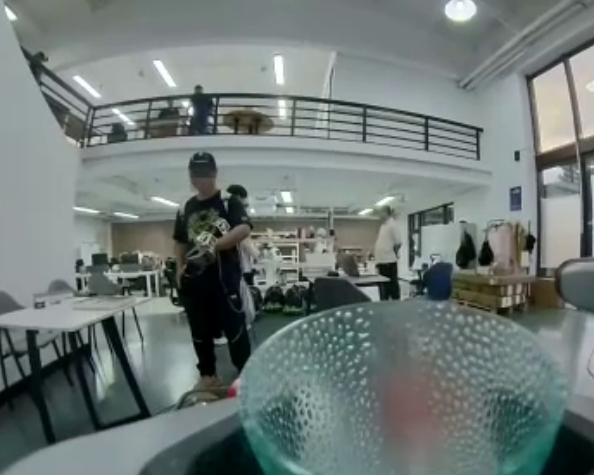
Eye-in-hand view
The camera's distance to the spot at pixel (201, 396) comes out to 0.6 metres.
The camera's distance to the spot at pixel (341, 240) comes out to 7.5 metres.
The camera's distance to the spot at pixel (356, 230) comes out to 7.3 metres.
The camera's distance to the spot at pixel (470, 152) comes out to 4.5 metres.
The camera's distance to the spot at pixel (568, 68) comes out to 2.4 metres.
The camera's distance to the spot at pixel (322, 116) comes out to 4.7 metres.
Measured from the camera, the spot at pixel (477, 192) is 4.7 metres away.
